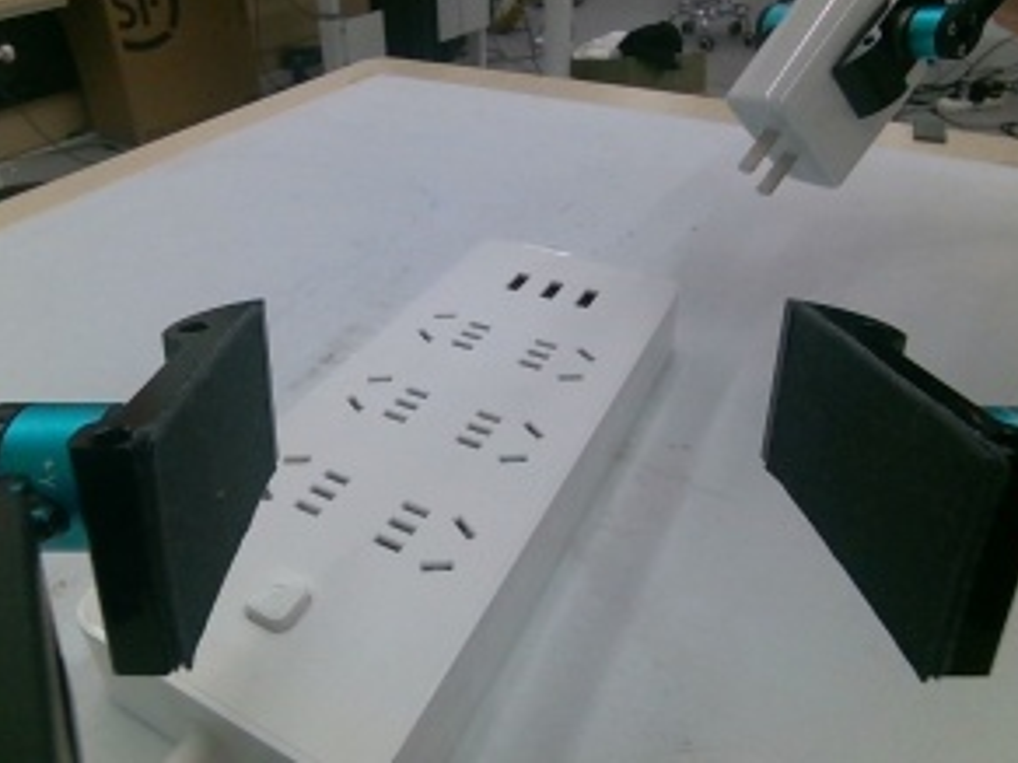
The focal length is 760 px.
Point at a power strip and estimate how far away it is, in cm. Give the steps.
Pixel: (453, 439)
Opposite edges: (305, 397), (521, 631)
Span in the image = √((521 - 305)² + (631 - 397)²) = 318 px
Actual span ≈ 9.5 cm
Distance = focal length × actual span / span in the image = 760 × 9.5 / 318 = 22.7 cm
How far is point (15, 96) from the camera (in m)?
2.33
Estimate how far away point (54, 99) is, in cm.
242.5
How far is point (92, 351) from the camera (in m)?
0.32
